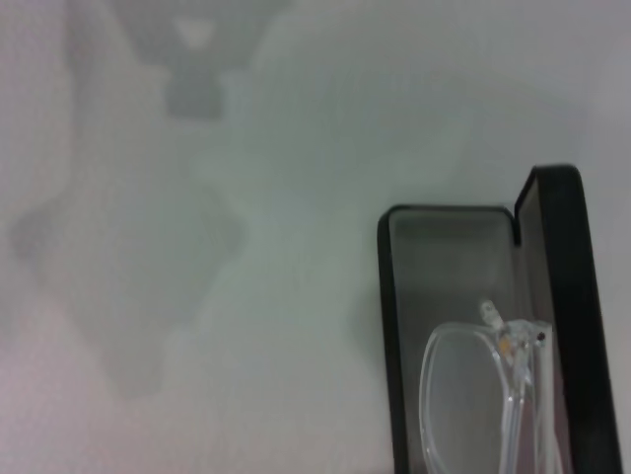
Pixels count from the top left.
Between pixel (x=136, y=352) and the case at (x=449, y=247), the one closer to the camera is pixel (x=136, y=352).
